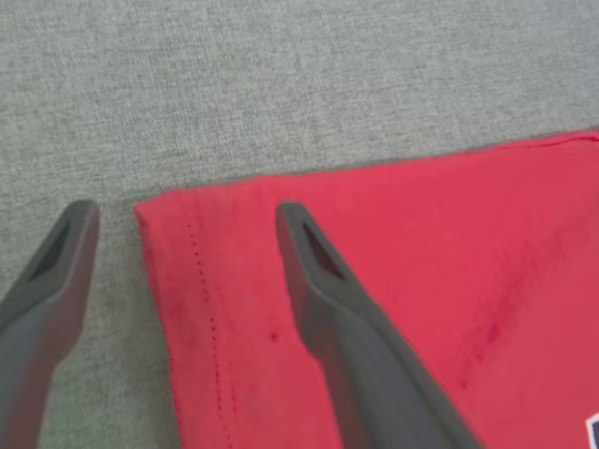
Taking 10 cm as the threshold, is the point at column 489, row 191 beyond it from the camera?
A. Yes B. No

A.

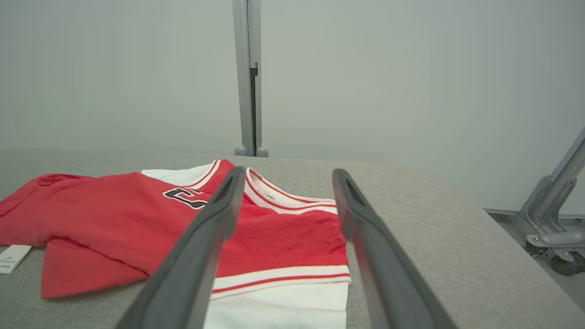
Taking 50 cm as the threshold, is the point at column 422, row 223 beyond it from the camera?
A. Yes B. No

B.

